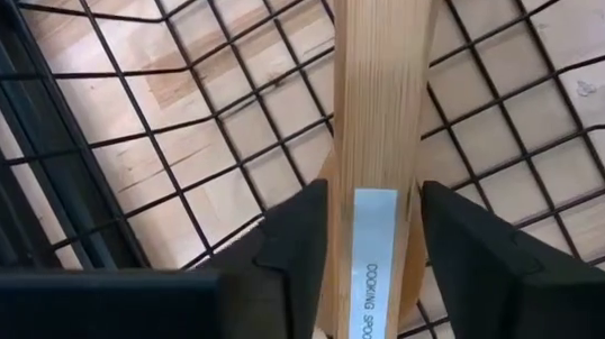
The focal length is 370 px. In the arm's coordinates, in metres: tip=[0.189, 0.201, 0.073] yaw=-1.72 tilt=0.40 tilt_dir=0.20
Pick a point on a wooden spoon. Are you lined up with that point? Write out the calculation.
Wooden spoon: at (373, 103)
Spot straight below the gripper: (375, 203)
Error right in the image: about 0.001 m
Error up in the image: about 0.027 m
Image right, in the arm's axes = (cos(yaw), sin(yaw)) = (cos(-1.72), sin(-1.72)) = (-0.149, -0.989)
Image up, in the arm's axes = (-sin(yaw), cos(yaw)) = (0.989, -0.149)
Move = error right * image right + error up * image up = 0.001 * (-0.149, -0.989) + 0.027 * (0.989, -0.149) = (0.027, -0.005) m
New position = tip + move = (0.189, 0.201) + (0.027, -0.005) = (0.216, 0.196) m
Distance to move = sqrt(0.027^2 + (-0.005)^2) = 0.027 m
Lined up (within 0.02 m)? 0.027 >= 0.02, so no
